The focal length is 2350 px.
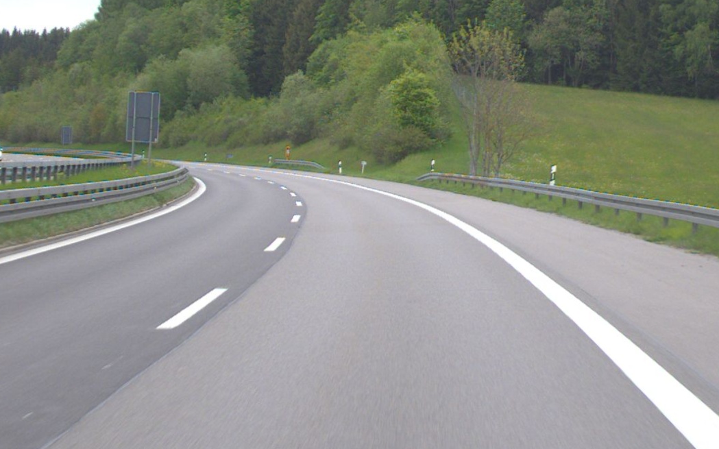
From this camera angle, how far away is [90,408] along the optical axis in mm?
13981

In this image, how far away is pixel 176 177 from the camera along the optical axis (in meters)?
76.6

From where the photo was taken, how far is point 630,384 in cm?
1542

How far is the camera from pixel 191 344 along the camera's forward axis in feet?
60.7

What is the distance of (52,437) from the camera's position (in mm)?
12454

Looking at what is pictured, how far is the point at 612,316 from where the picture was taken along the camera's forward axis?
21.8m
